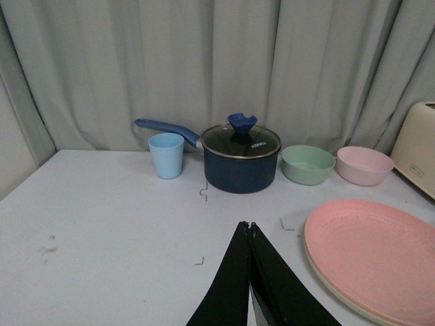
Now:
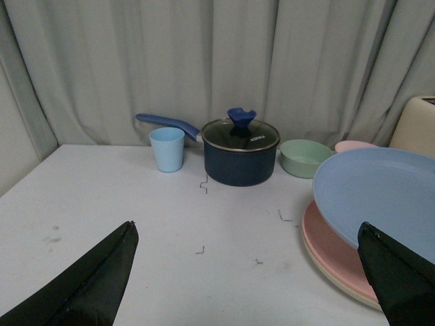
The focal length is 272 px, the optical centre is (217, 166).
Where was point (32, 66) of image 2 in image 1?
[29, 71]
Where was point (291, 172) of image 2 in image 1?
[293, 178]
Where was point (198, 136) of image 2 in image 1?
[198, 142]
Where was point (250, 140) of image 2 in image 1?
[251, 146]
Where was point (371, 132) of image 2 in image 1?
[374, 137]
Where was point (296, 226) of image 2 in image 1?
[298, 236]
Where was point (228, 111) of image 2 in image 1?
[229, 117]
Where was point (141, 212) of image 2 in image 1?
[140, 221]
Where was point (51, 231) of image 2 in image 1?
[47, 241]
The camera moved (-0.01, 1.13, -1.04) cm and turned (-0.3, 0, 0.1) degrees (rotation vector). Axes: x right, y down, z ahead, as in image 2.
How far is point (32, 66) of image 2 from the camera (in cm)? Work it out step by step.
In image 1: (29, 71)
Lens distortion: small
With the camera's turn undone = (29, 71) rotated by (0.3, 0, -0.1) degrees = (28, 70)
Shift in x = 28 - 32 = -4 px, too small to triangulate
Depth ≈ 57.9 cm
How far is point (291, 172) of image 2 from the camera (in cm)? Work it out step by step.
In image 1: (293, 178)
Lens distortion: small
With the camera's turn undone = (293, 178) rotated by (0.3, 0, -0.1) degrees = (293, 176)
Shift in y = 176 - 172 = 4 px, too small to triangulate
Depth ≈ 61.6 cm
